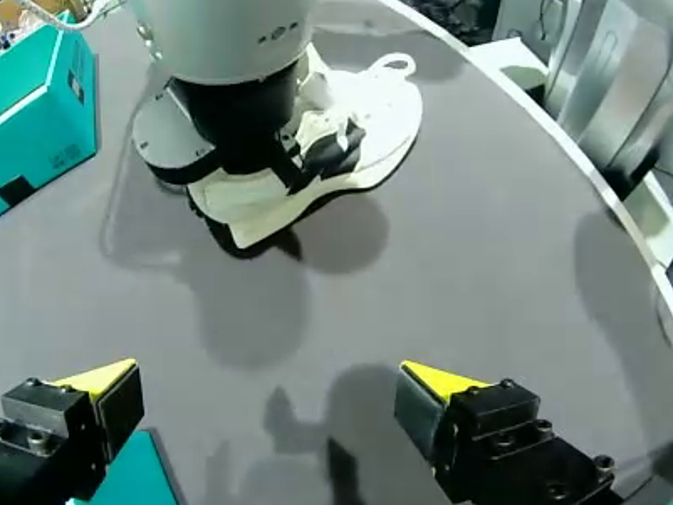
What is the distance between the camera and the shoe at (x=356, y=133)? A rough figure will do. 35 centimetres
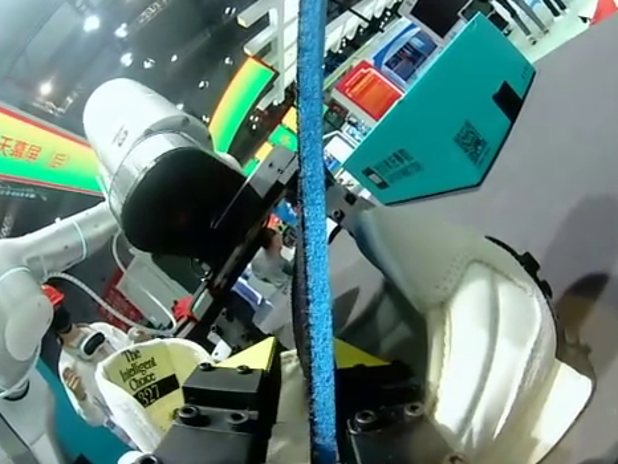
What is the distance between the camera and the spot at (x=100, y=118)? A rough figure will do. 21 centimetres
